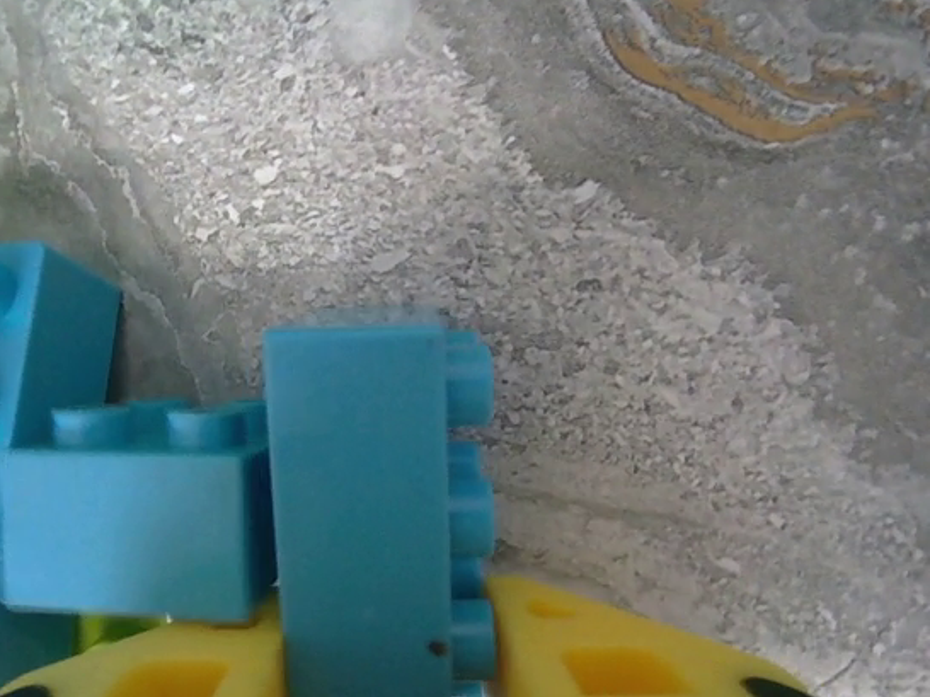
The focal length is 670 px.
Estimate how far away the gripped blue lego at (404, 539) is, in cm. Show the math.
Actual span: about 2.5 cm
Endpoints: (276, 541), (493, 539)
Apparent span = sqrt((493 - 276)^2 + (541 - 539)^2) = 217 px
Depth = focal length * actual span / apparent span = 670 * 2.5 / 217 = 7.7 cm
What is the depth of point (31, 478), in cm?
8.0
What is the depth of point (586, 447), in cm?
9.8
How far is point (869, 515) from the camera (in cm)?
9.2
